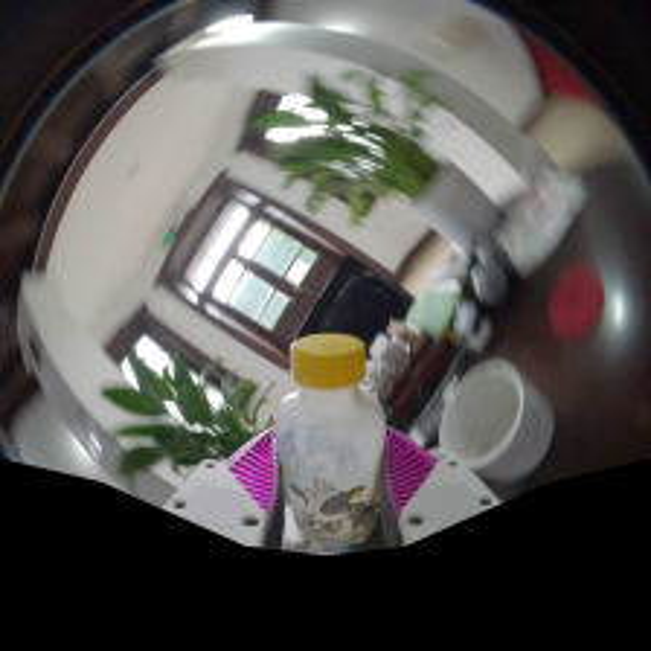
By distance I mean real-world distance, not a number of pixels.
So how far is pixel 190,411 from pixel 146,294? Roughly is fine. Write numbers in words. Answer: Three hundred sixty-eight centimetres.
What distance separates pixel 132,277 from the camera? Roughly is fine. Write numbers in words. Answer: Two hundred sixty-five centimetres.
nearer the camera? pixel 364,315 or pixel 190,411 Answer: Pixel 190,411.
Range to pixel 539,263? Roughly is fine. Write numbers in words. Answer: Twenty-five centimetres.
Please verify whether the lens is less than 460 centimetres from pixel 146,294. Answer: Yes.
